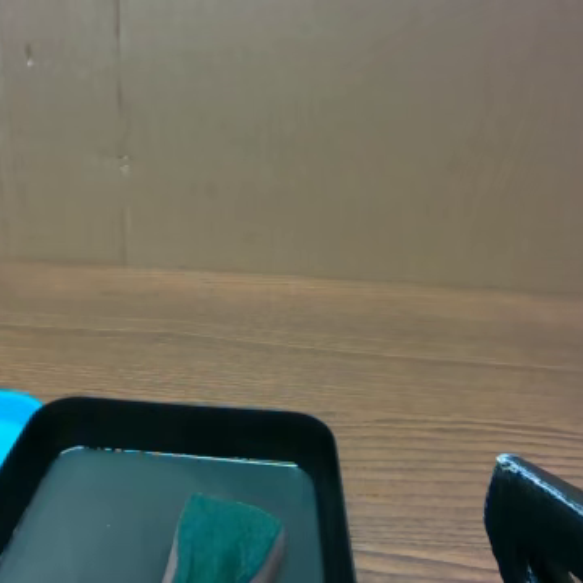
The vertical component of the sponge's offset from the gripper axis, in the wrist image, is 15.2 cm down.
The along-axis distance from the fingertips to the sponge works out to 11.7 cm.
